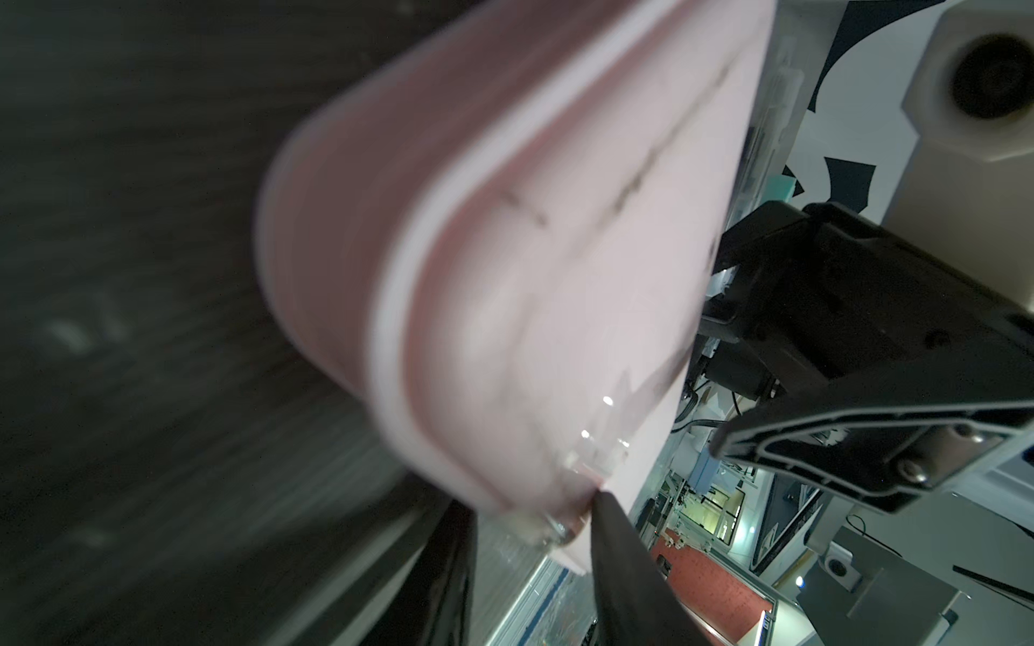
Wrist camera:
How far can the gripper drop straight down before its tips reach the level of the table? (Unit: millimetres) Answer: About 17 millimeters.
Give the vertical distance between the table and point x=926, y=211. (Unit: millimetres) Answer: About 81 millimeters.
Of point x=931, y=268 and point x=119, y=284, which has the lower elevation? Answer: Point x=119, y=284.
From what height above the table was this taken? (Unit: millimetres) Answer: About 48 millimeters.
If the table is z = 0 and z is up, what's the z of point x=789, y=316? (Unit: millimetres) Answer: About 56 millimeters.
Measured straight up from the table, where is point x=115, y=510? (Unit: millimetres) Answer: About 0 millimeters.
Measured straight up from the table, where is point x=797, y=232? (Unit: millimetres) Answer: About 46 millimeters.
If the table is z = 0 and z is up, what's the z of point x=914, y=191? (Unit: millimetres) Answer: About 75 millimeters.
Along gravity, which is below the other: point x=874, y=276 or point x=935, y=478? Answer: Point x=874, y=276.
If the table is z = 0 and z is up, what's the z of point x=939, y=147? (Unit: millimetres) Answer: About 75 millimeters.
